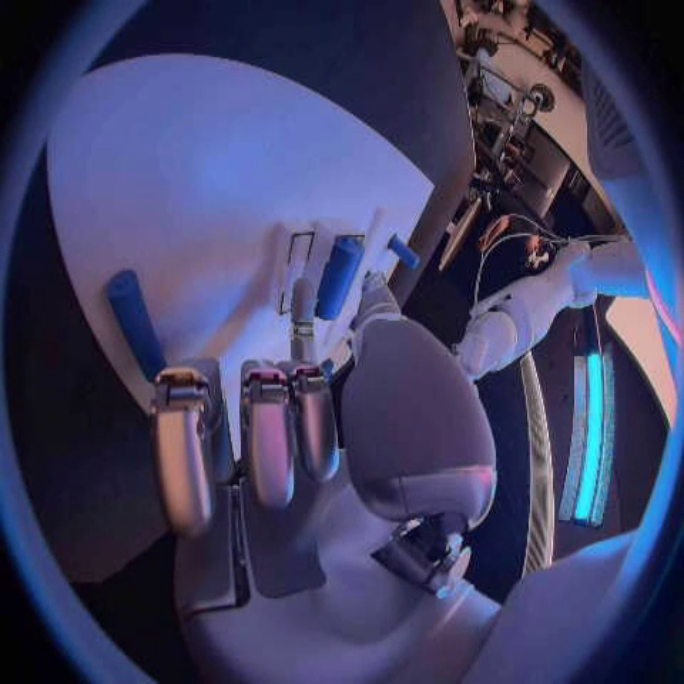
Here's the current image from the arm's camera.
Give me the difference in range between the surface at (268, 304) and the surface at (270, 245), the first being farther. Use millimetres.
~31 mm

Depth ordering question: the surface at (227, 379) in front of the surface at (181, 331) relative to the camera? (yes/no)
no

From the camera, how far is the surface at (416, 184)? Use millimetres.
~211 mm

I want the one farther from the camera, the surface at (264, 163) or the surface at (223, 334).
the surface at (223, 334)

